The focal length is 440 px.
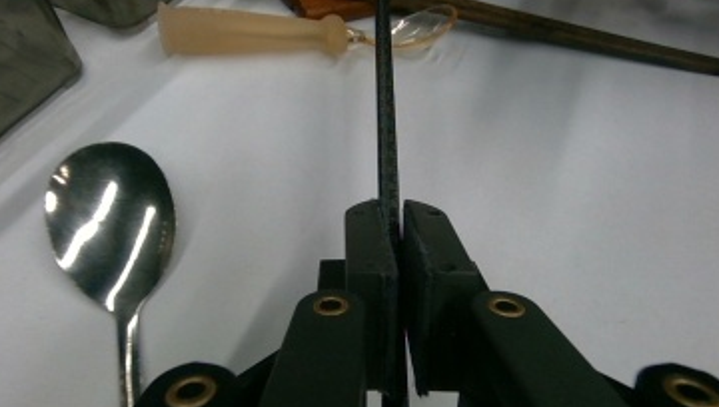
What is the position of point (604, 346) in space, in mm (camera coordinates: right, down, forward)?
(76, 44, 134)

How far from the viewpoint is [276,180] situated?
0.515ft

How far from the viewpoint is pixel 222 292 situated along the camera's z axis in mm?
133

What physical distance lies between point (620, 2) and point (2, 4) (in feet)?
0.923

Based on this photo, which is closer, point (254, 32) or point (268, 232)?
point (268, 232)

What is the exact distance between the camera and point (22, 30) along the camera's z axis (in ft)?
0.482

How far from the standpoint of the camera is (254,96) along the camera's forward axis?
7.03 inches

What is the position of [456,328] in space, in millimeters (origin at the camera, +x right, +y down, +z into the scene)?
(15, 20, 69)

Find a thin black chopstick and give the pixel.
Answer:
(384,90)

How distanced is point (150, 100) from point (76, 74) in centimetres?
3.3

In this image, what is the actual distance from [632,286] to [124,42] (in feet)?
0.732

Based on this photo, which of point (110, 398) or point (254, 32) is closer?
point (110, 398)

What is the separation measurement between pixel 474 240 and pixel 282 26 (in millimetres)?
121

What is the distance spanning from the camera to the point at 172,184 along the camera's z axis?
0.152m

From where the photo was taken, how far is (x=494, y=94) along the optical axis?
0.191 m

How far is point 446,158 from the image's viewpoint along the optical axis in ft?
0.556

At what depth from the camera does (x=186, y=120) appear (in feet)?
0.552

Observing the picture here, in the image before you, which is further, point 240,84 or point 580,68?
point 580,68
